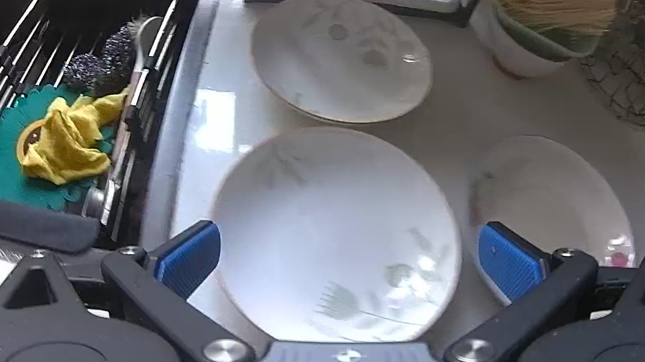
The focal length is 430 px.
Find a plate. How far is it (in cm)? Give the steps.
Pixel: (343, 60)
Endpoints: (251, 53), (431, 65)
Apparent size = √((431 - 251)² + (65 - 53)²) = 180 px
True size ≈ 17.8 cm
Distance = focal length × true size / apparent size = 430 × 17.8 / 180 = 42.5 cm
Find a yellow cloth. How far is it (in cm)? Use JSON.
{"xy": [65, 154], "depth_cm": 35.8}
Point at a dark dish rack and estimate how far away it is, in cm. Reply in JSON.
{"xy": [58, 27], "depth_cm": 46.6}
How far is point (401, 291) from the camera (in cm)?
29.5
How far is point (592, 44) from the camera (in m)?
0.415
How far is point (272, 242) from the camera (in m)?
0.308
